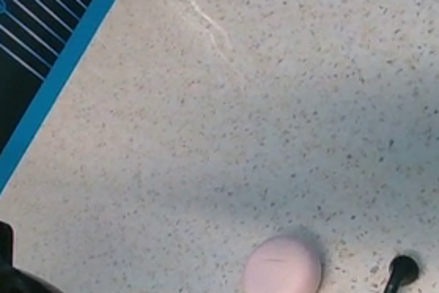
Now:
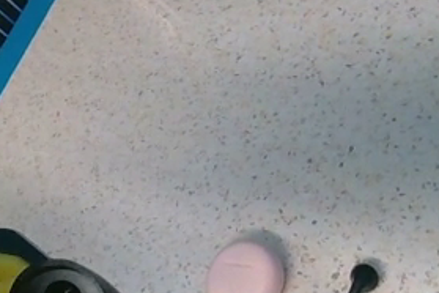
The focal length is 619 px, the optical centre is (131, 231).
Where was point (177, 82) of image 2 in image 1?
[218, 88]
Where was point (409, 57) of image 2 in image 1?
out of view
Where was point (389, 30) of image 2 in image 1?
[431, 24]
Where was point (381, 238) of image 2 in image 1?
[422, 230]
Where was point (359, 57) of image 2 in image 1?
[400, 53]
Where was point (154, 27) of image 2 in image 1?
[198, 37]
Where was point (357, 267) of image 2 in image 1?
[396, 259]
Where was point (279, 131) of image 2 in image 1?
[318, 129]
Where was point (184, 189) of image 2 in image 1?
[223, 191]
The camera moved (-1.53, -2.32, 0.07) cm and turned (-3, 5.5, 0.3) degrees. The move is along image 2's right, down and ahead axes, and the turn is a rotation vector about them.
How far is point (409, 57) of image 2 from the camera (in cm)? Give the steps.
In image 1: out of view, so can't triangulate
Estimated depth: about 38.4 cm
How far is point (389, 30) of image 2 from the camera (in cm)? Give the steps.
In image 1: (431, 24)
Lens distortion: small
Without the rotation = (431, 24) rotated by (3, -5.5, -0.3) degrees = (364, -5)
Disparity in y = -5 - 30 = -35 px
Pixels from centre = -5 - 231 = -236 px
Depth = (focal length * move down - pixels from centre * move ahead) / disparity = (619 * (-2.32) - (-236) * 0.07) / (-35) = (-1436.08 - (-16.52)) / (-35) = -1419.56 / (-35) = 40.6 cm
